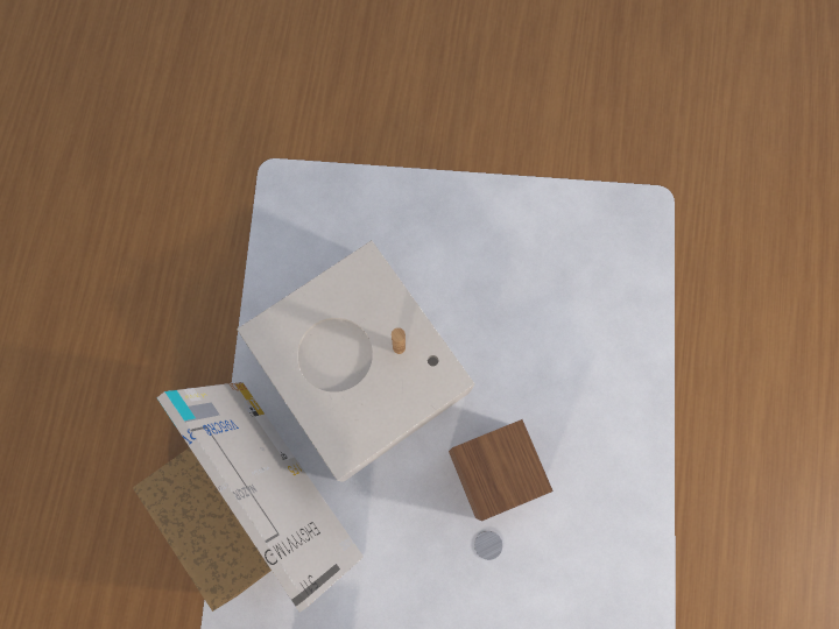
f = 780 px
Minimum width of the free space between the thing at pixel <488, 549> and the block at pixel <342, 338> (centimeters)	9.1 centimetres
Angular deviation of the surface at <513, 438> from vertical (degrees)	90°
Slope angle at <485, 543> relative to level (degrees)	0°
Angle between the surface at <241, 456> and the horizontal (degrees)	72°
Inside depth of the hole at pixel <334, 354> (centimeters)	0.6 centimetres
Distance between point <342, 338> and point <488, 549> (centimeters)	19.4 centimetres
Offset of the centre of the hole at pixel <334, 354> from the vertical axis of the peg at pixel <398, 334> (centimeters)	4.7 centimetres
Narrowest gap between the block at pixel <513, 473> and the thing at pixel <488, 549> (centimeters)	1.1 centimetres
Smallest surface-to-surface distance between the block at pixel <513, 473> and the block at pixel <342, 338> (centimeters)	2.7 centimetres
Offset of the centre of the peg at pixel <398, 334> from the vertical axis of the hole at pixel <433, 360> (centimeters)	2.6 centimetres
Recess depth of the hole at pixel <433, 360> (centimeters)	1.0 centimetres
